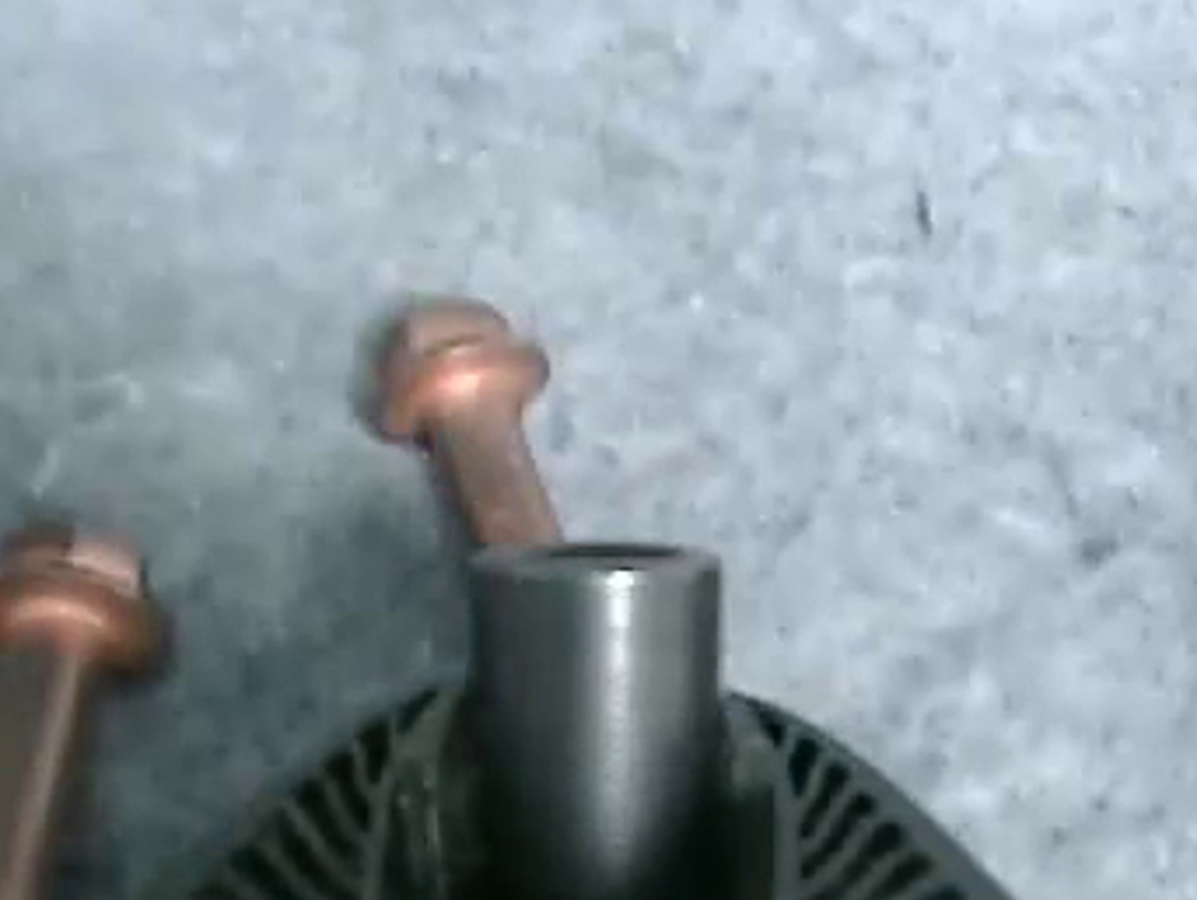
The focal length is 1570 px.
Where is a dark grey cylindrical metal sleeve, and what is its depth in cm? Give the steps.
Pixel: (589, 719)
Endpoints: (474, 803), (722, 803)
Apparent span = 722 − 474 = 248 px
True span ≈ 1.8 cm
Depth = focal length × true span / apparent span = 1570 × 1.8 / 248 = 11.4 cm
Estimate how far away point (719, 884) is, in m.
0.117
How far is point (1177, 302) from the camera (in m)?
0.211
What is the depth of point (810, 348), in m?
0.197
